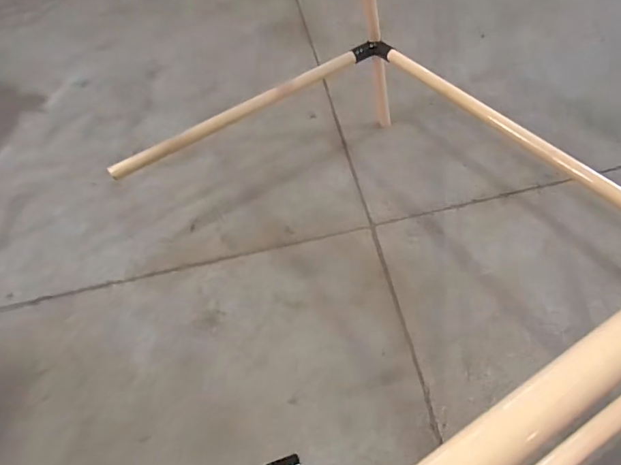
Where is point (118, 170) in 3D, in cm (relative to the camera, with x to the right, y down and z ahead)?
(-34.8, -11.5, 91.0)

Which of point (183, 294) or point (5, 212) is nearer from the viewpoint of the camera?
point (183, 294)

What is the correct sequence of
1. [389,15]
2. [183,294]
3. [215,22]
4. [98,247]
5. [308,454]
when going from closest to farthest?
[308,454] < [183,294] < [98,247] < [389,15] < [215,22]

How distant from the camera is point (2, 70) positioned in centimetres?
187.8

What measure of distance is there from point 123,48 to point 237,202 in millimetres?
1102

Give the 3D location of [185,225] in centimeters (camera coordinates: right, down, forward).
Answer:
(-27.5, -1.5, 108.9)

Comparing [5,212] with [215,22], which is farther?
[215,22]

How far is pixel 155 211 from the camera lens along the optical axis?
1.135m

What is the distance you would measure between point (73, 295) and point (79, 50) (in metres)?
1.256

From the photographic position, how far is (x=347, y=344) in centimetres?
79.9

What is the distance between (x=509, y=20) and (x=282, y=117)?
89.4cm

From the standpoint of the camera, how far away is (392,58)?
100.2cm

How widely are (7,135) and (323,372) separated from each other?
1253 millimetres

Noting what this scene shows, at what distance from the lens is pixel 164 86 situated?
161.2cm

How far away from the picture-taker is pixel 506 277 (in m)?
0.816

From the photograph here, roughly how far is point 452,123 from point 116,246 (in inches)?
34.07

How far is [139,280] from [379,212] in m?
0.529

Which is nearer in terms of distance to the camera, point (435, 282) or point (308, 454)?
point (308, 454)

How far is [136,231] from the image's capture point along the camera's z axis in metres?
1.111

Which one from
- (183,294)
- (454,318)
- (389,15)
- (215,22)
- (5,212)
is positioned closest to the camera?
(454,318)

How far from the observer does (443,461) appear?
0.689ft

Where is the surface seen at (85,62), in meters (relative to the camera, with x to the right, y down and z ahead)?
(-0.815, -0.628, 1.827)

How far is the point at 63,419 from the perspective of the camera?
2.749ft
